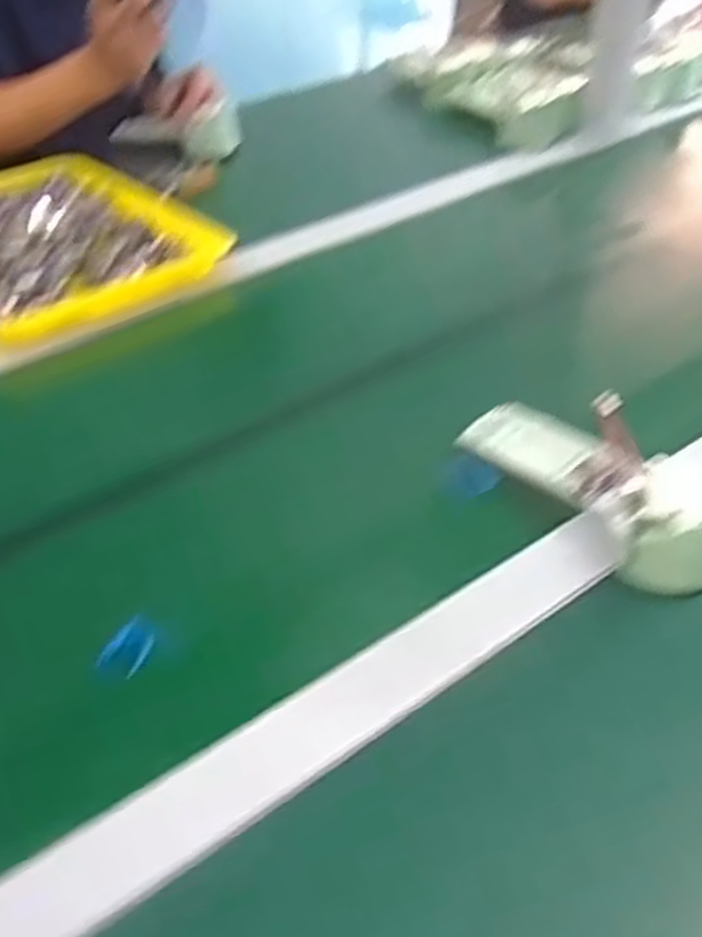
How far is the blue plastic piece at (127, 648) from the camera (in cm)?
47.5
